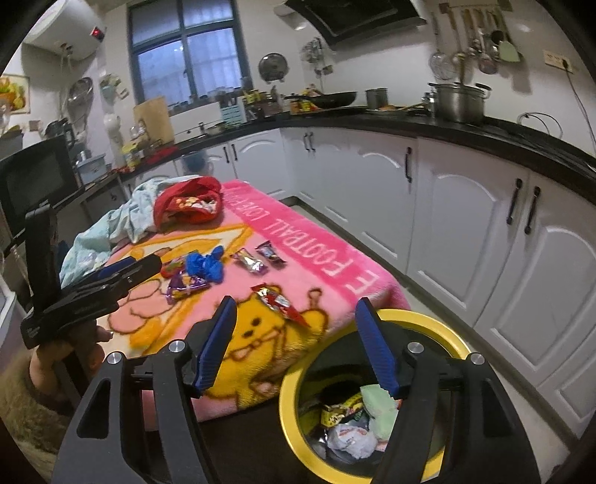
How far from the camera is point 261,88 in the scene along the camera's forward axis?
71.59 inches

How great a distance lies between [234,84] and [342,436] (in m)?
2.556

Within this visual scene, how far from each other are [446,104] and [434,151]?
35.8 cm

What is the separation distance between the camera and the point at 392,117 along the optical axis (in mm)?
708

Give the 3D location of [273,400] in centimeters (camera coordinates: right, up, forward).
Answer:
(-3.0, -21.0, 25.4)

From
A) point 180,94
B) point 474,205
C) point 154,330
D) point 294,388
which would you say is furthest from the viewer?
point 180,94

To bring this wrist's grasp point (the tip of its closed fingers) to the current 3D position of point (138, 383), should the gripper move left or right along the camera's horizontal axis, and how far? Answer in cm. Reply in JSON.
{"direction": "left", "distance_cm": 6.4}

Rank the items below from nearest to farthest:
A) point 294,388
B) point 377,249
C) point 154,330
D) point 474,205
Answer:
point 294,388 → point 154,330 → point 474,205 → point 377,249

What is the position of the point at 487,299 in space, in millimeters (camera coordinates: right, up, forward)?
(621, -180, 533)

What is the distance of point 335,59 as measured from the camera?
1404mm

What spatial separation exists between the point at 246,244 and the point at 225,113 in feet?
6.213

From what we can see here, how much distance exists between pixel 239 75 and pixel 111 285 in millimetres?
2440

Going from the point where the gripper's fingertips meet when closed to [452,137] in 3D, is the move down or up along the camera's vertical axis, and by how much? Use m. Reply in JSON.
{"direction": "up", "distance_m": 0.335}

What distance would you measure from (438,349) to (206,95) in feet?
7.881

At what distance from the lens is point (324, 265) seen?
376 millimetres

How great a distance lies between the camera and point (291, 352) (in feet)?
0.859

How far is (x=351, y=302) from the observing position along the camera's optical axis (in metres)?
0.306

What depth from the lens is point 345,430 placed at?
0.326 metres

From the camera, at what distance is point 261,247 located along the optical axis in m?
0.432

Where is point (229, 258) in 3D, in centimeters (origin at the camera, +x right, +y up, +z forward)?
(-13.1, -2.7, 44.0)

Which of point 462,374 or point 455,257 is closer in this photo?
point 462,374

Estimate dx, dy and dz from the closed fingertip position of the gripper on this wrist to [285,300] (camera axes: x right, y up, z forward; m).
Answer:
(-0.015, -0.038, 0.171)

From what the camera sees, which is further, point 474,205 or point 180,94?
point 180,94

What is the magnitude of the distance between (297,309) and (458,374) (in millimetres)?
255

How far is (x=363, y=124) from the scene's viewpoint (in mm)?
799

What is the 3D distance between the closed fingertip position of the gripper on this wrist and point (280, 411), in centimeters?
19.1

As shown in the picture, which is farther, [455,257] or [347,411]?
[455,257]
